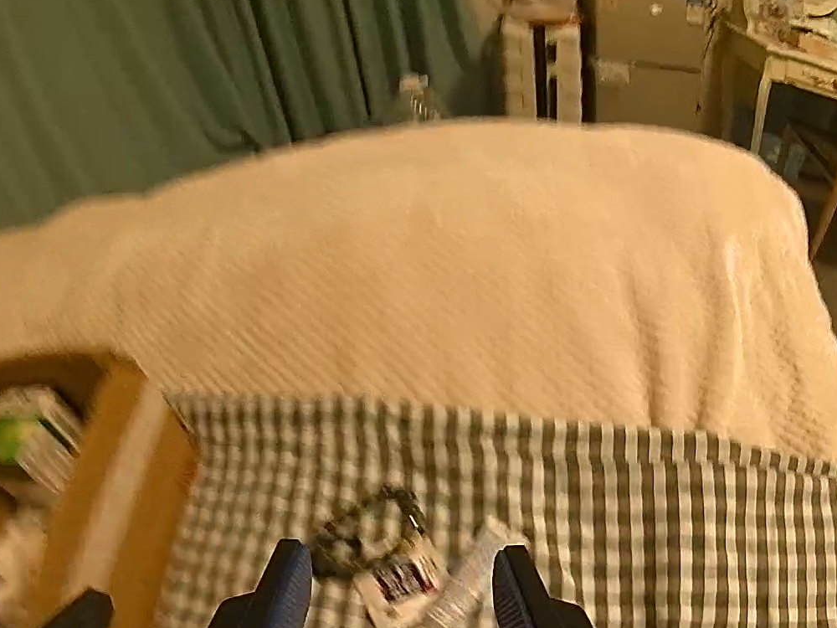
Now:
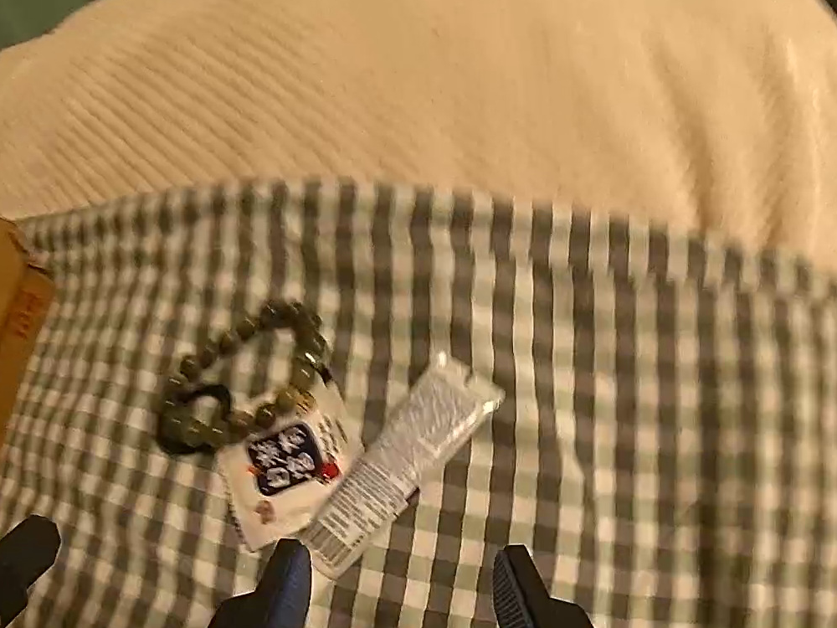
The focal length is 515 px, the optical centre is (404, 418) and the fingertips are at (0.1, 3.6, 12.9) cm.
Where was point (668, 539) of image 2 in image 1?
[628, 616]
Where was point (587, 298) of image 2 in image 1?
[576, 478]
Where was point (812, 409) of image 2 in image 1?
[717, 530]
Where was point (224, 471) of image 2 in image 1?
[360, 588]
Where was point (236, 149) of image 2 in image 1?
[342, 368]
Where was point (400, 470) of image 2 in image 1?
[471, 585]
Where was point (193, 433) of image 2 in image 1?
[338, 566]
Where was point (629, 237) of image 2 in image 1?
[601, 436]
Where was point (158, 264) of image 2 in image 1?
[296, 451]
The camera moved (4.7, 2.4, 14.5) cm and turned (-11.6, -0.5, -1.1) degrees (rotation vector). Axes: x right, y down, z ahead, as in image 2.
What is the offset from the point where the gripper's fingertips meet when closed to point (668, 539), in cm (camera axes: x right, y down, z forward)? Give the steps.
Match in image 1: (628, 616)
Lens distortion: too large to triangulate
Estimated depth ≈ 17.9 cm
Right of the camera ≈ 10.4 cm
Down from the camera ≈ 4.7 cm
Offset = (right, down, depth) - fingertips = (10.4, 4.7, 17.9) - (0.1, 3.6, 12.9) = (10.3, 1.1, 5.0) cm
Between the fingers? no
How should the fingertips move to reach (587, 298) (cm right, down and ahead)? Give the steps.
Match in image 1: (576, 478)
Lens distortion: too large to triangulate
Estimated depth ≈ 20.9 cm
Right of the camera ≈ 7.9 cm
Down from the camera ≈ -5.2 cm
Offset = (right, down, depth) - fingertips = (7.9, -5.2, 20.9) - (0.1, 3.6, 12.9) = (7.8, -8.8, 8.0) cm
Between the fingers? no
